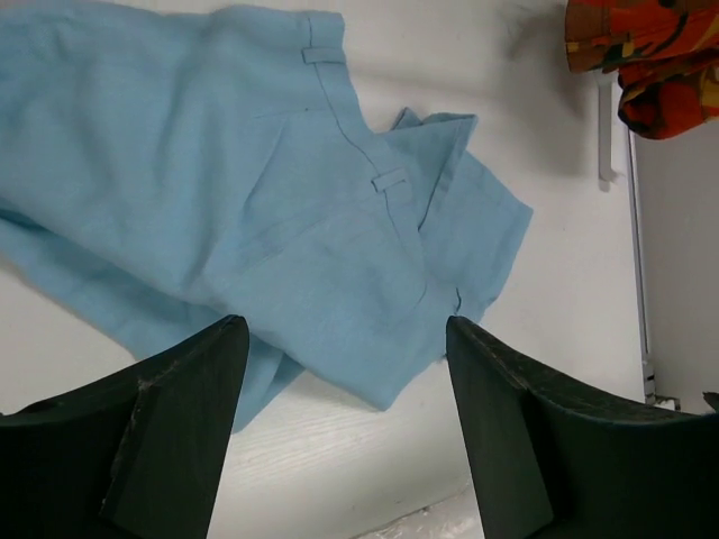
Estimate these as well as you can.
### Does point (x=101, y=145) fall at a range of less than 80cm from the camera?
yes

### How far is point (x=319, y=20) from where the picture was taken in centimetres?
Estimated at 43.8cm.

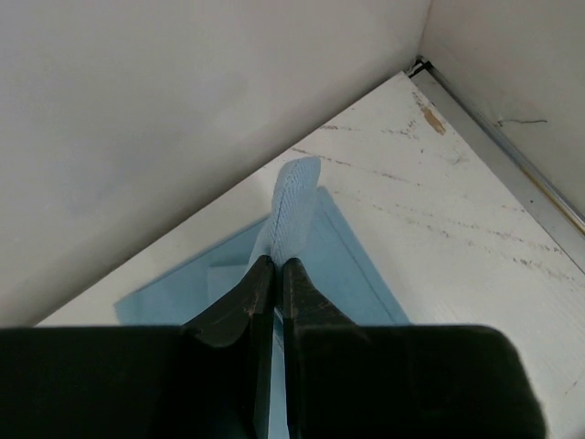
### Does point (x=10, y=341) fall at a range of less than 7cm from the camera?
yes

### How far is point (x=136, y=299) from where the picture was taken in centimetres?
Estimated at 32.4cm.

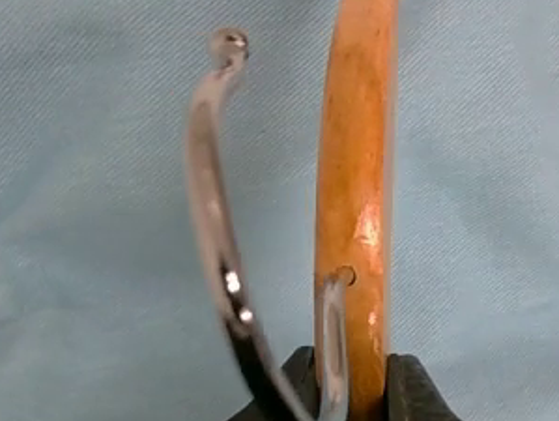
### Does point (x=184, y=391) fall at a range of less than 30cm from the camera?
yes

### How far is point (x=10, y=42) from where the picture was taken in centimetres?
Estimated at 23.4cm.

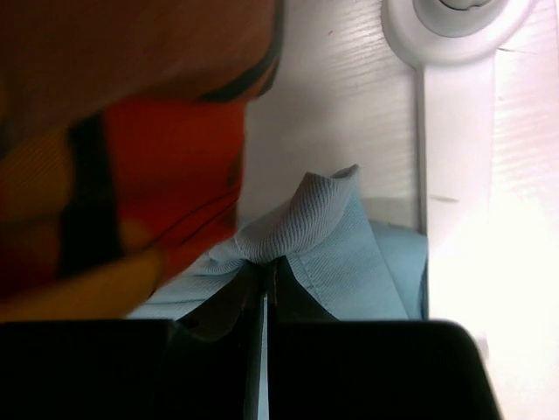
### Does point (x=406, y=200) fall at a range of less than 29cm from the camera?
yes

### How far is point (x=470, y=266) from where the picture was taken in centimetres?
Estimated at 18.1cm.

